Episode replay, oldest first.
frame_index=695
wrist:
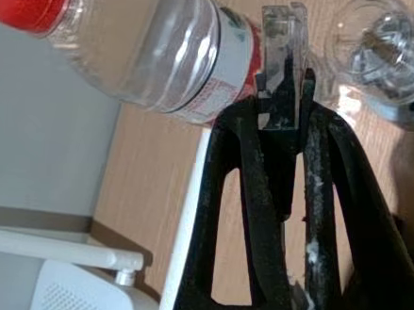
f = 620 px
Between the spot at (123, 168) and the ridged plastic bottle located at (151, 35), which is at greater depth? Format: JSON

{"estimate": "spot at (123, 168)"}

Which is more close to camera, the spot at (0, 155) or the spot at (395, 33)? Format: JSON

{"estimate": "spot at (395, 33)"}

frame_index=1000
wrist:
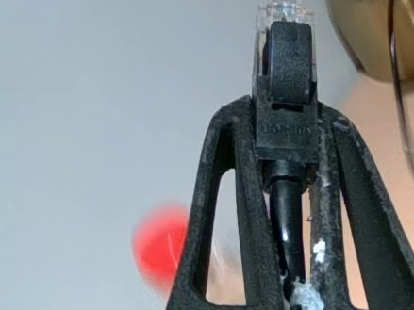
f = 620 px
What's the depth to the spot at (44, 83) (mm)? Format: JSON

{"estimate_mm": 493}

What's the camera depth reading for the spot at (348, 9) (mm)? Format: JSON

{"estimate_mm": 653}

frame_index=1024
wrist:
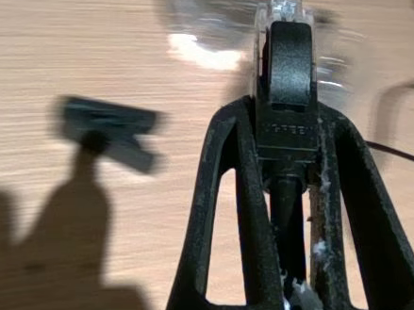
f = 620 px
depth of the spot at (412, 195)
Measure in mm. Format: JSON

{"estimate_mm": 437}

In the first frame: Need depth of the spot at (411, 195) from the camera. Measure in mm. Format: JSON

{"estimate_mm": 354}

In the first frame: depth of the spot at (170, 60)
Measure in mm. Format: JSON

{"estimate_mm": 292}

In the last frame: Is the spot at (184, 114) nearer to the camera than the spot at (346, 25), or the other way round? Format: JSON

{"estimate": "spot at (184, 114)"}

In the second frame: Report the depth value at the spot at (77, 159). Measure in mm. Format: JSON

{"estimate_mm": 514}

